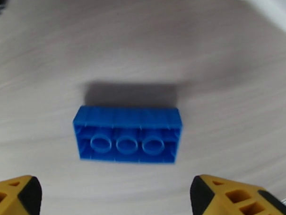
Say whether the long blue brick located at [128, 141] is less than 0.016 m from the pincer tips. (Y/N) N
